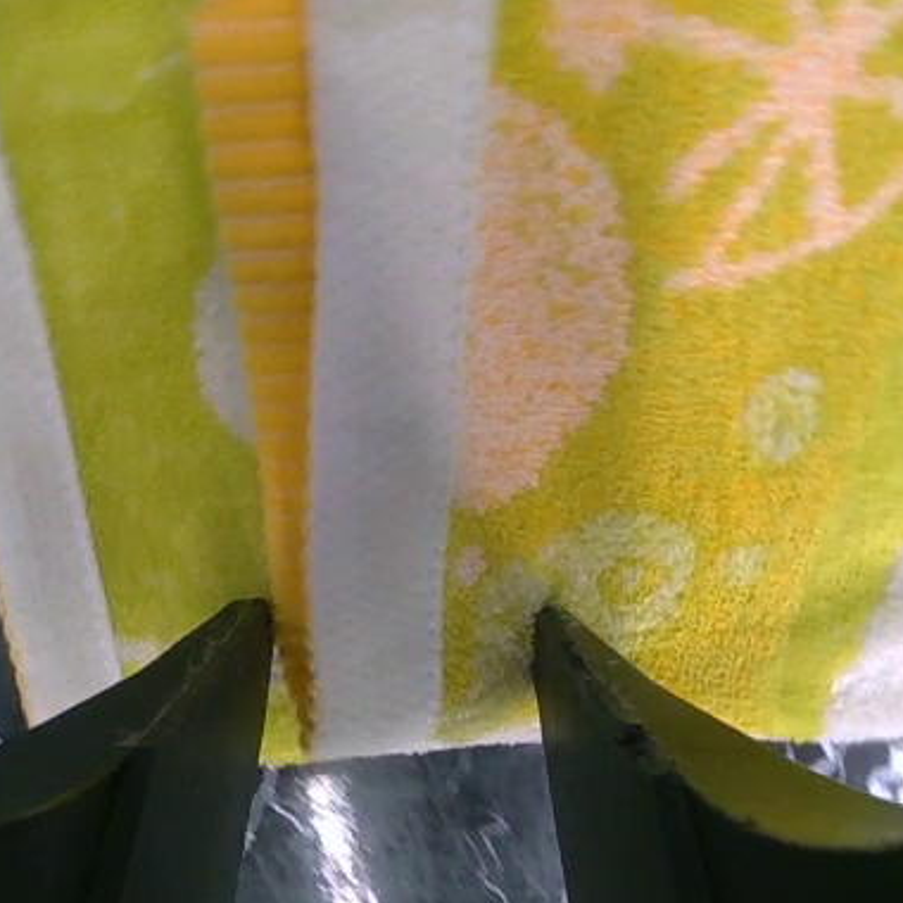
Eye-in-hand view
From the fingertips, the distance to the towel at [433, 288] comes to 2.2 inches.
